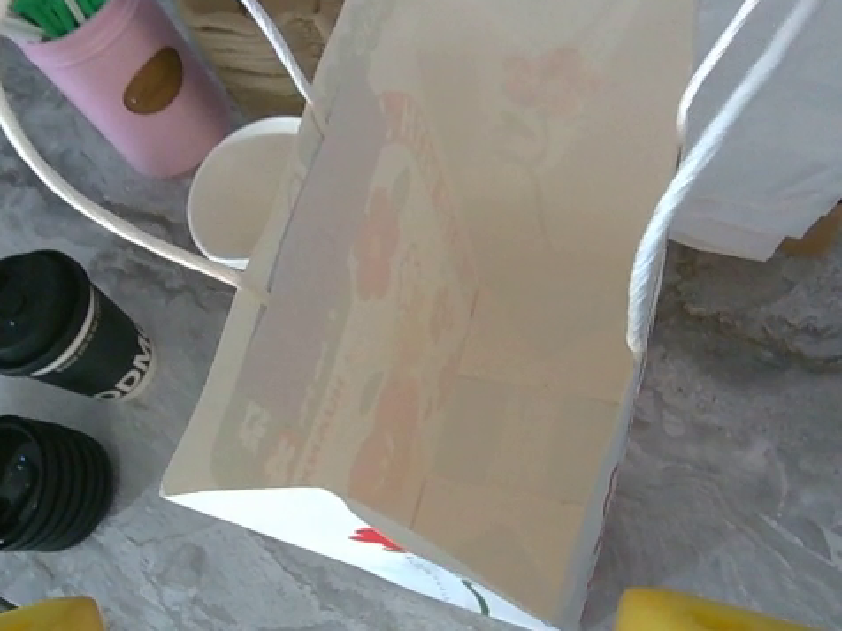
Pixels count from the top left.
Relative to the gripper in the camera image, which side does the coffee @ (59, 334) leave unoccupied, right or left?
right
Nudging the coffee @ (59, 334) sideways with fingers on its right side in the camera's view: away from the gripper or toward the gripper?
away from the gripper
